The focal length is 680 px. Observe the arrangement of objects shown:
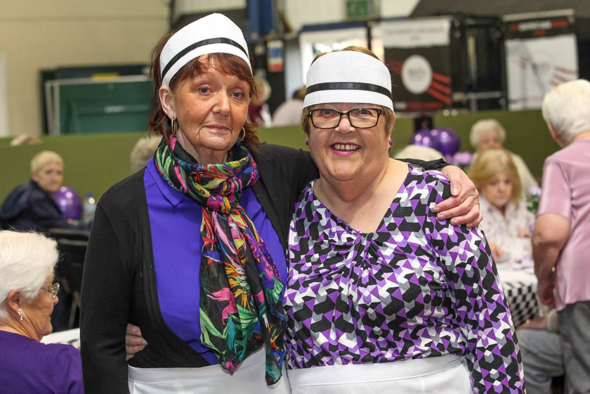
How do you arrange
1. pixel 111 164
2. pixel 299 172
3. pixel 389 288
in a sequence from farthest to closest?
pixel 111 164 > pixel 299 172 > pixel 389 288

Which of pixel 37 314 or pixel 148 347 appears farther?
pixel 37 314

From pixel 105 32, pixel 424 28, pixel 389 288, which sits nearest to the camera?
pixel 389 288

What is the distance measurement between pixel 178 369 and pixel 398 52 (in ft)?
25.3

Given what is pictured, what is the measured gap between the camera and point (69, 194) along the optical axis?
6035 mm

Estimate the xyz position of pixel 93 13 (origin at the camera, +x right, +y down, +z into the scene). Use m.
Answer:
(-4.00, -3.64, 13.62)

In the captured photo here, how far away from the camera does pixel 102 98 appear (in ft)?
39.7

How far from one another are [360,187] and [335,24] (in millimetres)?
8508

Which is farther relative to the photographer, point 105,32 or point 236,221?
point 105,32

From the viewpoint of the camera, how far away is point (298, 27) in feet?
42.9

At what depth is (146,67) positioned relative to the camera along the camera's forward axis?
1286cm

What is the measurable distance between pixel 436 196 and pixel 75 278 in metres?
3.29

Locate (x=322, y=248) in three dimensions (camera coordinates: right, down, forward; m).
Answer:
(0.07, 0.13, 1.75)

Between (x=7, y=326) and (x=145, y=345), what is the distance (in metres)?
0.58

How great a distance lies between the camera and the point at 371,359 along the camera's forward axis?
165 cm

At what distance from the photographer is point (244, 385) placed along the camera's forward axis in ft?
5.77

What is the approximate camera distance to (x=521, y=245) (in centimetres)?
405

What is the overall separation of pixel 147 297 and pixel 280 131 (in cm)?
465

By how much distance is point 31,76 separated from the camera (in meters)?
12.9

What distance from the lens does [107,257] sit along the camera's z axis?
161 cm

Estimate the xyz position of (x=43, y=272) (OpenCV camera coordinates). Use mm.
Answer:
(-755, 227, 2061)

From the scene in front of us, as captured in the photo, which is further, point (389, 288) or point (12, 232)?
point (12, 232)

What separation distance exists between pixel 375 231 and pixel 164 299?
54cm
